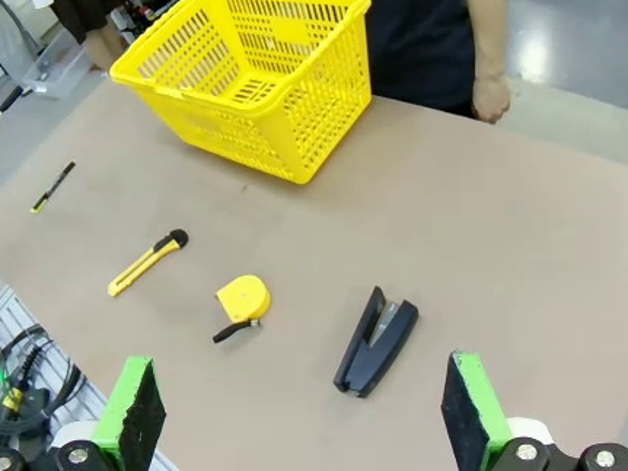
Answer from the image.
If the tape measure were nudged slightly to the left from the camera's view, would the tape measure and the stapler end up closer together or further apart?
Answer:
further apart
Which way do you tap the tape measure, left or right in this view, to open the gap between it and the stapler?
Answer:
left
